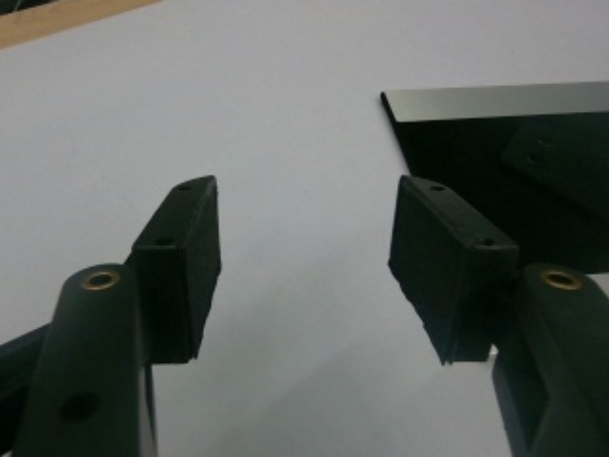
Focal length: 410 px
point (444, 147) vs point (23, 261) nearer camera: point (23, 261)
point (320, 417) depth estimate: 13.9 cm
nearer item, point (25, 210) vs point (185, 320): point (185, 320)
